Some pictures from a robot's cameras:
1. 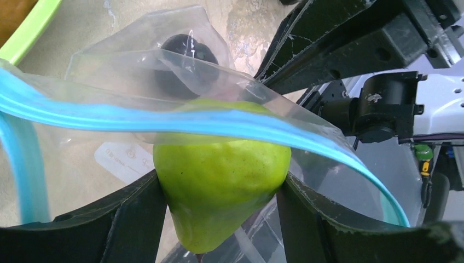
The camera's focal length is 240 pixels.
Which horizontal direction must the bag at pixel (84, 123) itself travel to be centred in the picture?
right
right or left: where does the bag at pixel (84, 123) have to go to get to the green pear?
right
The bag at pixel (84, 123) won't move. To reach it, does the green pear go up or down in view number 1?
up
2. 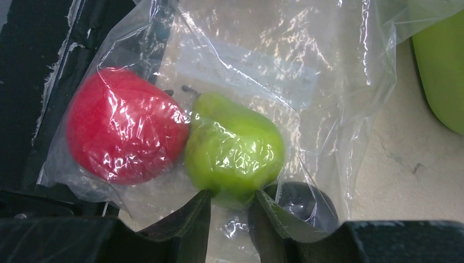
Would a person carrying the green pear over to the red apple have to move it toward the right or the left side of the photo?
left
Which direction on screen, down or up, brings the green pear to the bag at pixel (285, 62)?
up
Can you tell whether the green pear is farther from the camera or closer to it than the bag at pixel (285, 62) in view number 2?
closer
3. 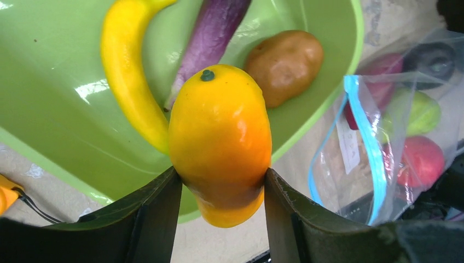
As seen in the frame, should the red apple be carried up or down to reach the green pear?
up
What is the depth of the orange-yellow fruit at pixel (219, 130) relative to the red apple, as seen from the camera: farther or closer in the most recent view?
closer
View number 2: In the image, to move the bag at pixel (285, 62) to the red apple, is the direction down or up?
down
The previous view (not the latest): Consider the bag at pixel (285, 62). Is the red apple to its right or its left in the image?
left
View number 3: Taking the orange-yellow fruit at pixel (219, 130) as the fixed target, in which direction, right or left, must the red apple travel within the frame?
left
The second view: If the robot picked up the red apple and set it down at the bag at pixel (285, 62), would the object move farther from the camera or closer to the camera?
farther
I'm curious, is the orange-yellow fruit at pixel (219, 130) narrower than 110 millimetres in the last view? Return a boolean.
true
